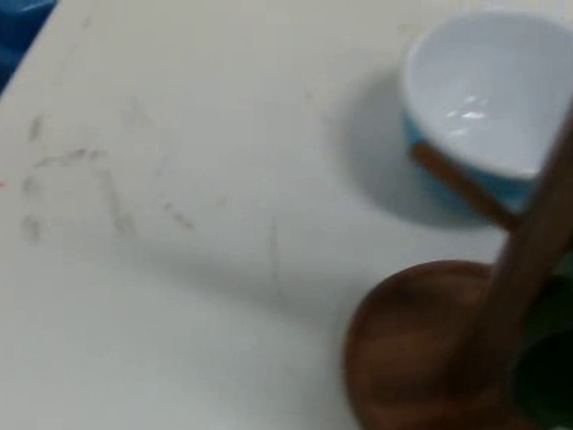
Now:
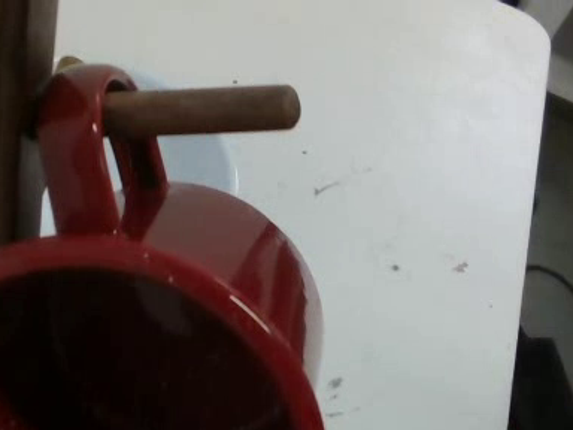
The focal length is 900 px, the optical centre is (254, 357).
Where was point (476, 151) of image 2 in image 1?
out of view
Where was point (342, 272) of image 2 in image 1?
out of view
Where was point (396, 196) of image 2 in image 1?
out of view
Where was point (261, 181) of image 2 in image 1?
out of view
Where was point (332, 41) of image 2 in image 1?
out of view
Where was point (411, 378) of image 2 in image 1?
out of view
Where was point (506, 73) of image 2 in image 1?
out of view
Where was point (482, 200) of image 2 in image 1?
out of view
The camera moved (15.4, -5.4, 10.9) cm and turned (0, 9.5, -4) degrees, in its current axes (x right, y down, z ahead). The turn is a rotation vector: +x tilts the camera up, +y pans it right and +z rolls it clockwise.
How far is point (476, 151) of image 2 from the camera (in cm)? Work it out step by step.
Match in image 1: out of view, so can't triangulate
Estimated depth ≈ 64.6 cm
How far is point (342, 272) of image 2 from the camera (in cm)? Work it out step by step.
Match in image 1: out of view, so can't triangulate
Estimated depth ≈ 55.8 cm
